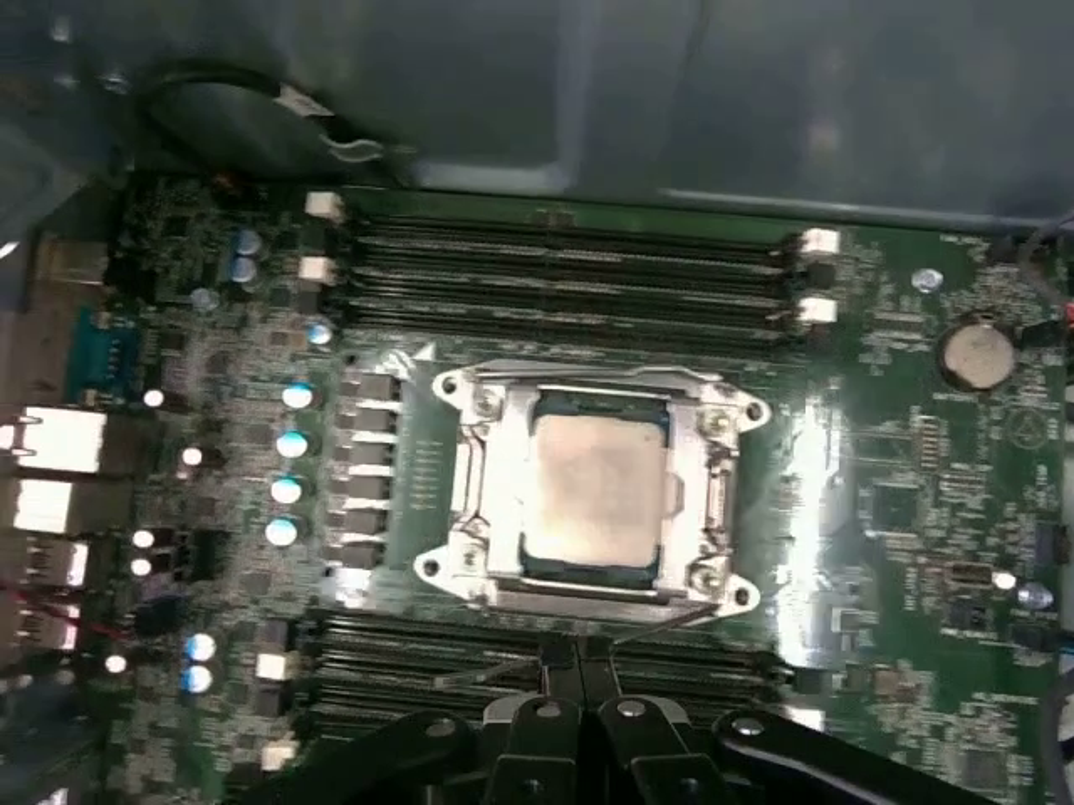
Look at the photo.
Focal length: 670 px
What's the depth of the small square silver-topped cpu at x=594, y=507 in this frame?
19.6 cm
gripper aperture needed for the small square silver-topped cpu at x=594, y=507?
3.9 cm
